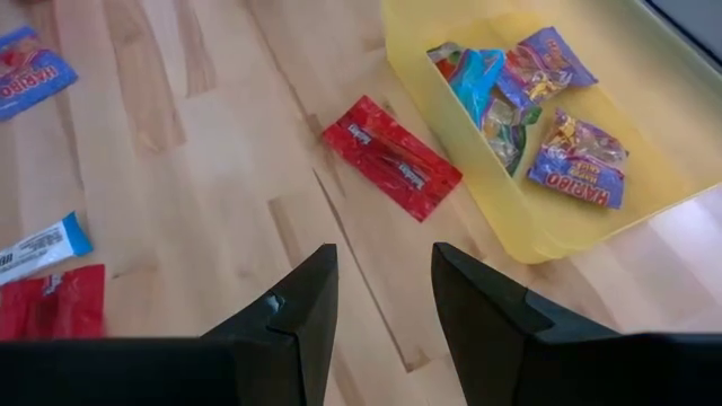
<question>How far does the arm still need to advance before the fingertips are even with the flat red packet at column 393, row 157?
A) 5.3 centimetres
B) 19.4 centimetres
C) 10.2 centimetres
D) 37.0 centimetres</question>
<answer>B)</answer>
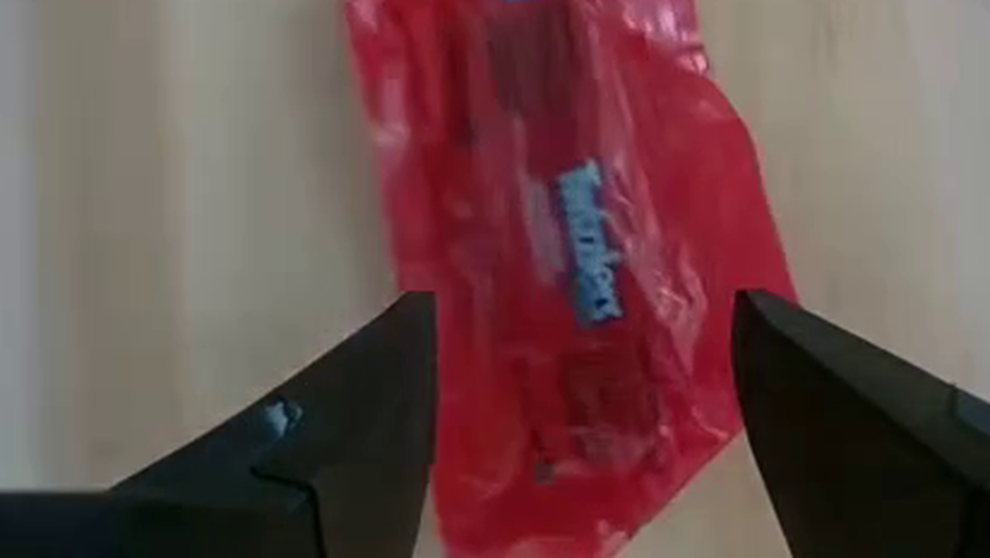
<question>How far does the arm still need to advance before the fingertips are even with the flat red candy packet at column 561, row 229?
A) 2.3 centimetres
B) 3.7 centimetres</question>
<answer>A)</answer>
